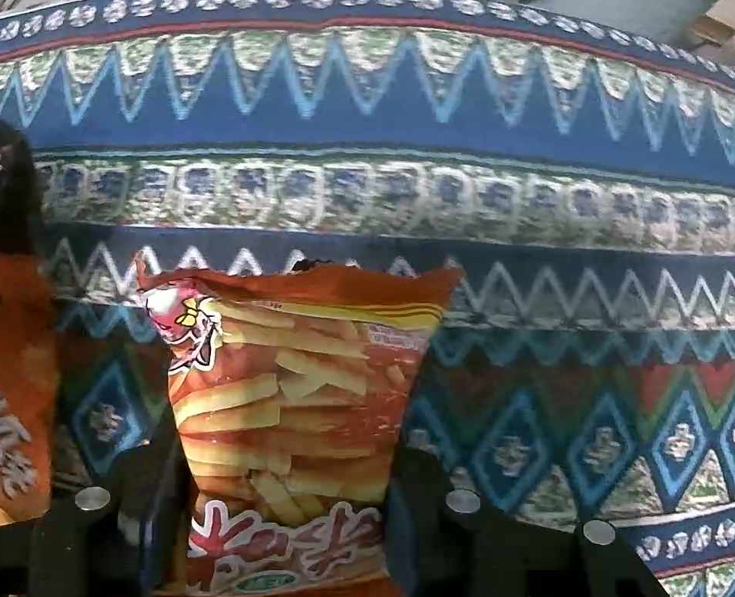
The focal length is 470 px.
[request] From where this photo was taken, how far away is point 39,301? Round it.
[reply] Somewhere near 13 cm.
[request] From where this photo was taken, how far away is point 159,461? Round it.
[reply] Somewhere near 8 cm.
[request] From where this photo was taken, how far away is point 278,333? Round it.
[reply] Somewhere near 9 cm.
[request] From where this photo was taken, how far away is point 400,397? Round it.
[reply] Somewhere near 9 cm.
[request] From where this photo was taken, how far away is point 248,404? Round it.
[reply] Somewhere near 8 cm.
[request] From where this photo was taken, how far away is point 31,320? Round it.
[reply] Somewhere near 13 cm.
